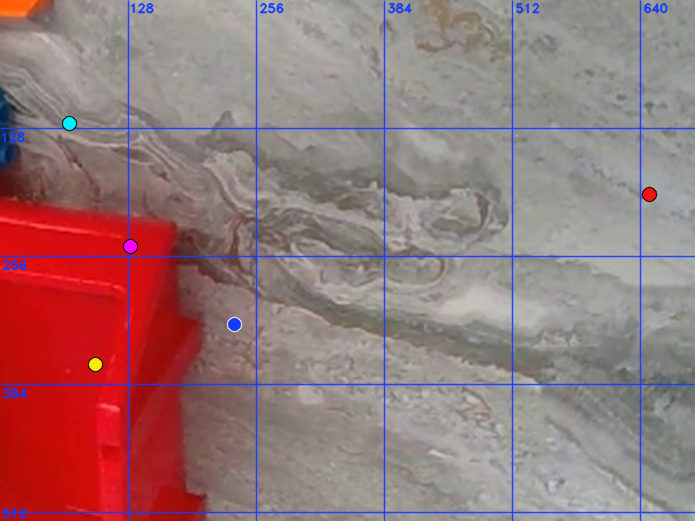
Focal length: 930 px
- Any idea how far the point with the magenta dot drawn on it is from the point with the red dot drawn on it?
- ~16.7 centimetres
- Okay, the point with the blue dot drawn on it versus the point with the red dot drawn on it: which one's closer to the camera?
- That's the point with the red dot drawn on it.
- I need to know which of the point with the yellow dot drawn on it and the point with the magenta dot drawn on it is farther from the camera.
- The point with the yellow dot drawn on it is more distant.
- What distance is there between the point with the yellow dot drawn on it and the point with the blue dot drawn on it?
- I get 6.9 centimetres.
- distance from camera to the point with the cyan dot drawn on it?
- Maybe 32.9 centimetres.
